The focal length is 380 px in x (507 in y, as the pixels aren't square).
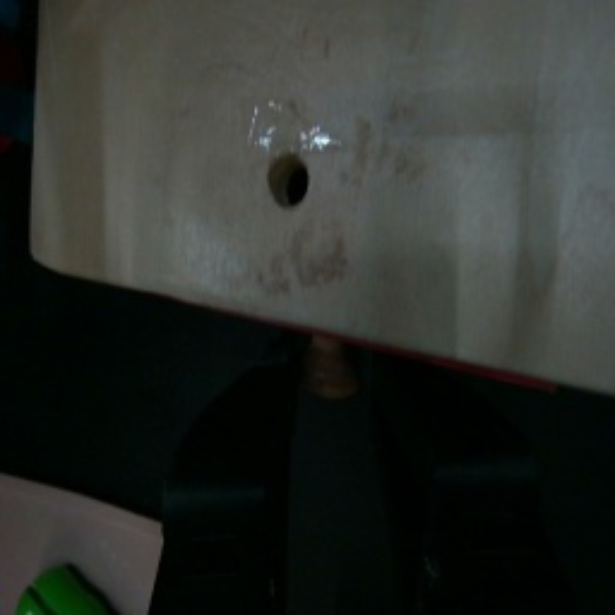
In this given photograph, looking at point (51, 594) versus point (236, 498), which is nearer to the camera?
point (236, 498)

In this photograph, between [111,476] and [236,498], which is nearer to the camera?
[236,498]

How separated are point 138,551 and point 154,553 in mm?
10

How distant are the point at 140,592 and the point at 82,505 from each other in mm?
48

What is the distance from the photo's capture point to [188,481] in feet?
0.233

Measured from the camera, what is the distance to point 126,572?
19.8 cm

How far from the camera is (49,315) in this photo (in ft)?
0.692

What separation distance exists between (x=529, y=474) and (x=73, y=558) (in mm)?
237

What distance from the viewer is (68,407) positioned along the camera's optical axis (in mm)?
209

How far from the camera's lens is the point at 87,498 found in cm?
20.5

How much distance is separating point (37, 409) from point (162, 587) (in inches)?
7.91

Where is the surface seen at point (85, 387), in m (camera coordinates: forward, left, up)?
(0.204, 0.121, -0.033)

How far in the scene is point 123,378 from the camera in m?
0.196

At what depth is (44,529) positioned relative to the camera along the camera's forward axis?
21.5 cm

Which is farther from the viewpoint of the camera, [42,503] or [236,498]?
[42,503]

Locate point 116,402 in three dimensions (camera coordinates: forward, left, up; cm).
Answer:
(19.8, 10.1, -3.7)

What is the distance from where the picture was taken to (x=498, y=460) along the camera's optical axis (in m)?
0.072

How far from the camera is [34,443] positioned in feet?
0.717

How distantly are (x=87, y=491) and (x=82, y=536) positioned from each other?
0.019 metres

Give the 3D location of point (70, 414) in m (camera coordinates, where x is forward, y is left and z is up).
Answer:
(0.209, 0.132, -0.044)

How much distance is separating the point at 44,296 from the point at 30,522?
0.100m
